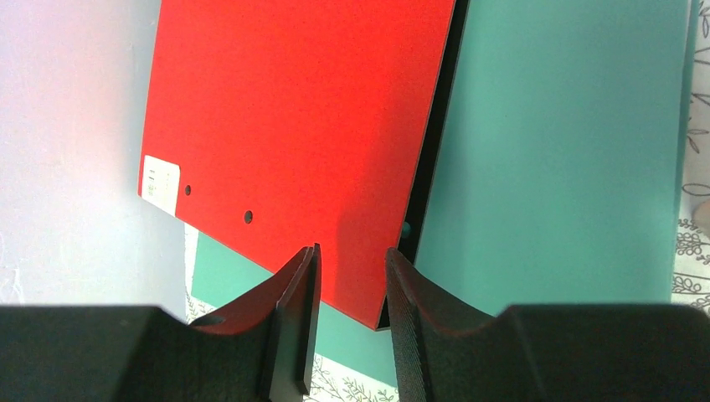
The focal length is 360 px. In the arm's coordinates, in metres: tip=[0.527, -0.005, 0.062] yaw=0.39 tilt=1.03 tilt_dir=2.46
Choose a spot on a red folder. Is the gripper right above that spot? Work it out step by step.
Red folder: pixel (294, 81)
Where the gripper would land: (382, 244)
Gap right in the picture ≈ -0.063 m
Gap up in the picture ≈ 0.088 m
Picture right, in the arm's axes = (cos(yaw), sin(yaw)) = (cos(0.39), sin(0.39)) = (0.925, 0.380)
Picture up, in the arm's axes = (-sin(yaw), cos(yaw)) = (-0.380, 0.925)
Move = gap right × picture right + gap up × picture up = -0.063 × (0.925, 0.380) + 0.088 × (-0.380, 0.925) = (-0.092, 0.057) m
Target = tip + move = (0.527, -0.005) + (-0.092, 0.057) = (0.435, 0.052) m
Distance to move = √((-0.092)² + 0.057²) = 0.108 m
Lined up (within 0.02 m)? 0.108 ≥ 0.02, so no
